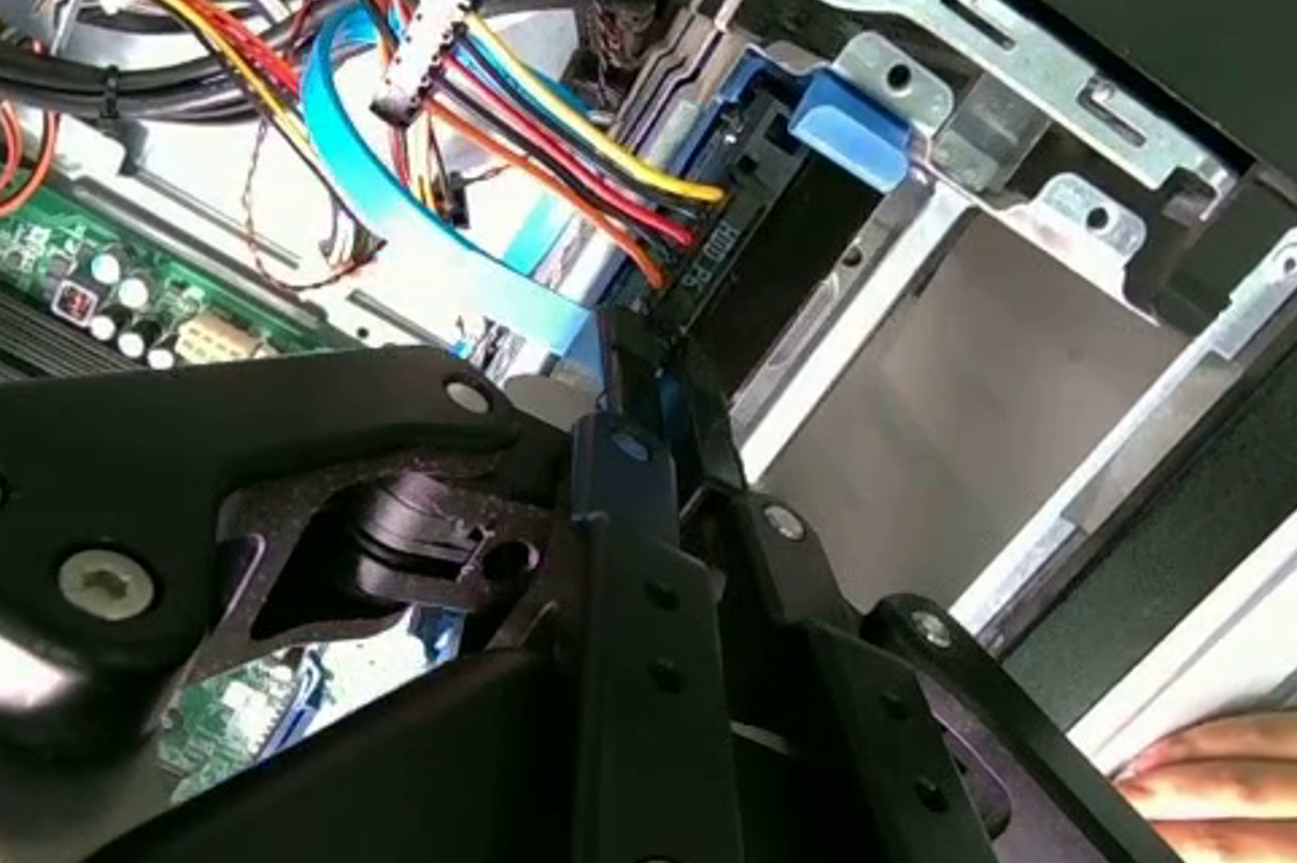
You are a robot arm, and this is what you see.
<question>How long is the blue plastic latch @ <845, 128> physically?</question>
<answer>about 1.7 cm</answer>
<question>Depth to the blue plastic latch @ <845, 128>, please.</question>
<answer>about 14.2 cm</answer>
